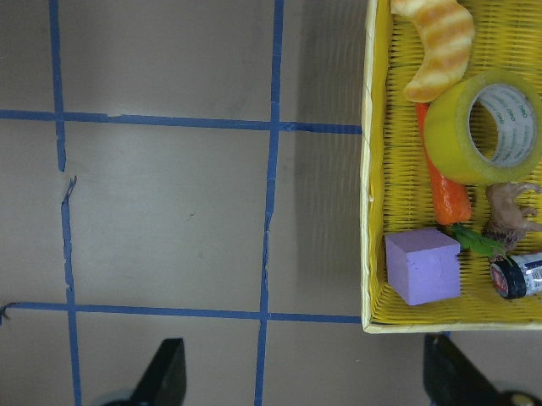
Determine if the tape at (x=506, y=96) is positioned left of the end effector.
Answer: no
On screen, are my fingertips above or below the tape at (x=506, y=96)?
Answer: below
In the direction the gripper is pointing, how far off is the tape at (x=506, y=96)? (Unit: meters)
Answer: 0.252
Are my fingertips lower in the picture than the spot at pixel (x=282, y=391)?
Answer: no
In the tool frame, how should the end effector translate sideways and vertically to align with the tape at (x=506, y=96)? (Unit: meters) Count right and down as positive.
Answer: 0.221, -0.141
